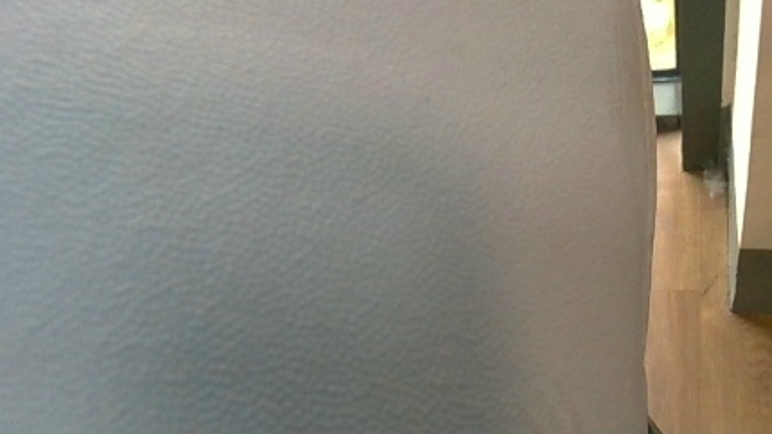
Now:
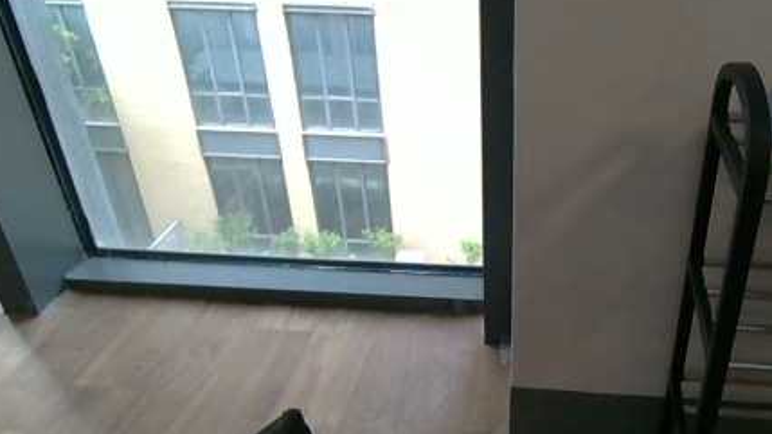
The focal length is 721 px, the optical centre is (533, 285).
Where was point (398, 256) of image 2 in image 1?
hidden
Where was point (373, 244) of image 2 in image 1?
hidden
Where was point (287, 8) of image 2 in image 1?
out of view
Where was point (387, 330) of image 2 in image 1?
hidden
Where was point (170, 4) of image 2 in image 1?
out of view
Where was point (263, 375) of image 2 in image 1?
hidden
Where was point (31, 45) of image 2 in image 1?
out of view
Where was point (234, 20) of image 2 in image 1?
out of view
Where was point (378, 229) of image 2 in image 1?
out of view
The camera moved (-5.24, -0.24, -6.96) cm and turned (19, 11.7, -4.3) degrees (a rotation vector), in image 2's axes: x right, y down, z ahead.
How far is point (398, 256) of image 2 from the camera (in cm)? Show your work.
Match in image 1: hidden, so can't triangulate
Depth ≈ 132.3 cm
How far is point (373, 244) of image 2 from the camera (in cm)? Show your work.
Match in image 1: hidden, so can't triangulate
Depth ≈ 131.9 cm
